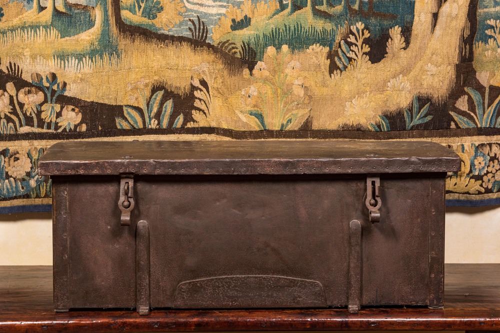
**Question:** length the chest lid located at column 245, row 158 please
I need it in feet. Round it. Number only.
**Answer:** 3

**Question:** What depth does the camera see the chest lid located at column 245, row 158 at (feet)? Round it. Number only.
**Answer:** 7

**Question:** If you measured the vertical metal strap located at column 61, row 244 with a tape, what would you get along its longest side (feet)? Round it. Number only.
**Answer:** 1

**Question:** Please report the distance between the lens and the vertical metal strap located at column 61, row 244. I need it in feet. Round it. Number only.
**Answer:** 7

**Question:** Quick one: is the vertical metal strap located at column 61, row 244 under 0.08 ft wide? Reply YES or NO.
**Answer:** NO

